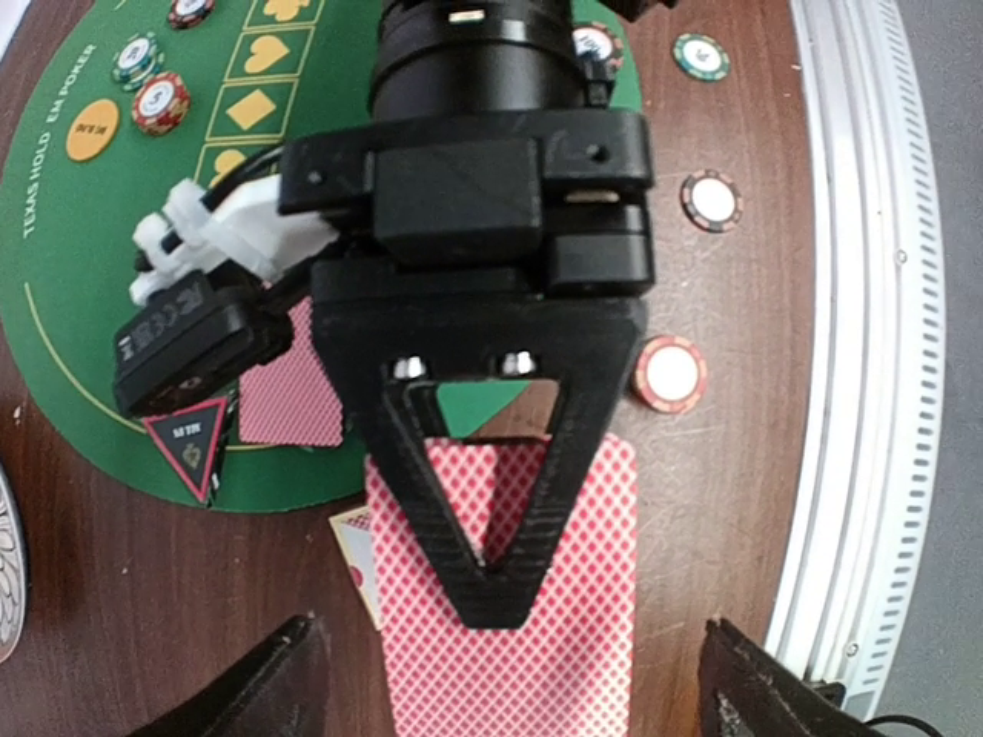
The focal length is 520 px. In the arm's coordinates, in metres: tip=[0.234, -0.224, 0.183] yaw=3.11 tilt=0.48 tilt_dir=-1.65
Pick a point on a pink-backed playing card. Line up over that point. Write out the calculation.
Pink-backed playing card: pixel (555, 676)
Going straight down, the gripper lands at: (508, 620)
Error right in the image ≈ 0.012 m
Error up in the image ≈ -0.020 m
Image right, in the arm's axes = (cos(yaw), sin(yaw)) = (cos(3.11), sin(3.11)) = (-1.000, 0.032)
Image up, in the arm's axes = (-sin(yaw), cos(yaw)) = (-0.032, -1.000)
Move = error right · image right + error up · image up = 0.012 · (-1.000, 0.032) + (-0.020) · (-0.032, -1.000) = (-0.011, 0.020) m
Goal = tip + move = (0.234, -0.224) + (-0.011, 0.020) = (0.223, -0.204) m
Length of the move = √((-0.011)² + 0.020²) = 0.023 m
Lined up before the move (within 0.02 m)? 0.023 ≥ 0.02, so no
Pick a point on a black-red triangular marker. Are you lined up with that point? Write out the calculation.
Black-red triangular marker: pixel (186, 436)
Going straight down, the gripper lands at: (508, 620)
Error right in the image ≈ -0.174 m
Error up in the image ≈ 0.033 m
Image right, in the arm's axes = (cos(yaw), sin(yaw)) = (cos(3.11), sin(3.11)) = (-1.000, 0.032)
Image up, in the arm's axes = (-sin(yaw), cos(yaw)) = (-0.032, -1.000)
Move = error right · image right + error up · image up = -0.174 · (-1.000, 0.032) + 0.033 · (-0.032, -1.000) = (0.173, -0.039) m
Goal = tip + move = (0.234, -0.224) + (0.173, -0.039) = (0.407, -0.263) m
Length of the move = √(0.173² + (-0.039)²) = 0.177 m
Lined up (within 0.02 m)? 0.177 ≥ 0.02, so no
